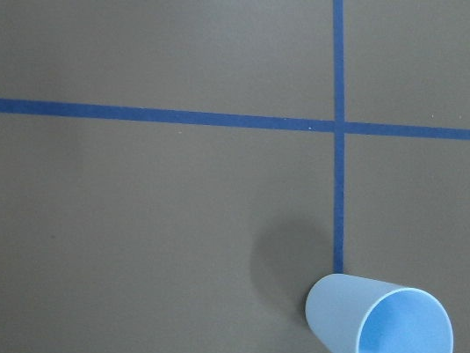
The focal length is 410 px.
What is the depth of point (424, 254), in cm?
37.5
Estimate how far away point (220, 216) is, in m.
0.327
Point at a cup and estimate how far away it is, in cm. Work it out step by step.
Pixel: (406, 334)
Endpoints: (307, 319), (449, 319)
Span in pixels = 449 - 307 = 142 px
True span ~ 9.9 cm
Distance from the camera = focal length * true span / span in pixels = 410 * 9.9 / 142 = 28.6 cm
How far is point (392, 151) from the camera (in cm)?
36.8
